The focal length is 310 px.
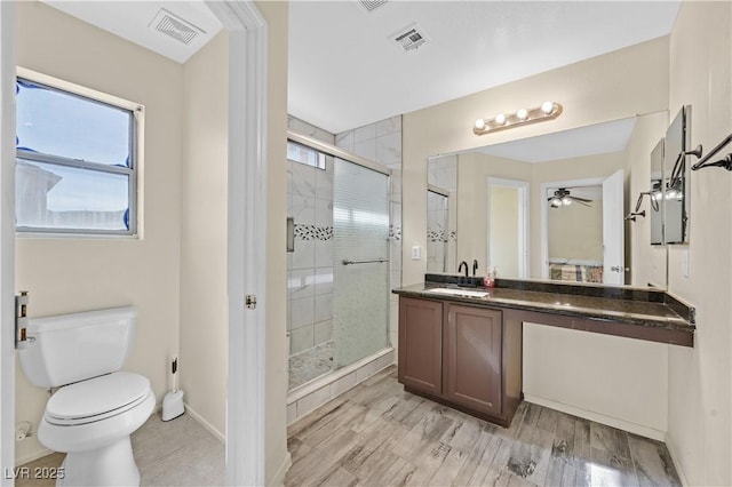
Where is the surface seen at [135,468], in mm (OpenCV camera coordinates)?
(-1171, 1142, 1560)

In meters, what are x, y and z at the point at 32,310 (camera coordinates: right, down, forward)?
(-1.81, 0.36, 1.67)

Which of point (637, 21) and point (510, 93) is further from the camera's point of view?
point (510, 93)

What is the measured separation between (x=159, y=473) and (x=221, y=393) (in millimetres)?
439

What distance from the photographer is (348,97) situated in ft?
8.38

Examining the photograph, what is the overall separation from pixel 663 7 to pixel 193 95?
2764 millimetres

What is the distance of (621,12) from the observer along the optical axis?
5.23 feet

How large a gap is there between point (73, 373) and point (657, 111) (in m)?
3.62

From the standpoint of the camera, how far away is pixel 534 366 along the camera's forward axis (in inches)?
88.1

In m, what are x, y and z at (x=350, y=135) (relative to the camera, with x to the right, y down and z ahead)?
(-0.16, -1.15, 3.26)

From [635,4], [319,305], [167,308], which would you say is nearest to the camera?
[635,4]

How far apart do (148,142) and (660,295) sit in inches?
132

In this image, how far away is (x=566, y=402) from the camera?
82.7 inches

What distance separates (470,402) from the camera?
2010 mm

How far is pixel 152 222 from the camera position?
6.93 feet

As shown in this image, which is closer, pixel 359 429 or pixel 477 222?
pixel 359 429

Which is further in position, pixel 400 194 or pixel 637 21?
pixel 400 194

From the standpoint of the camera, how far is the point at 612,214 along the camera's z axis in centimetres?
198

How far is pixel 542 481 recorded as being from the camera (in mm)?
1489

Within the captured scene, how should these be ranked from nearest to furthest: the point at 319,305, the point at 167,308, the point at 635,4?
1. the point at 635,4
2. the point at 167,308
3. the point at 319,305

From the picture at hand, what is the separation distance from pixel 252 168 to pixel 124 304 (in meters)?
1.46

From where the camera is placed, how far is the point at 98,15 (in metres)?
1.78

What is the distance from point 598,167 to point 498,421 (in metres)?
1.77
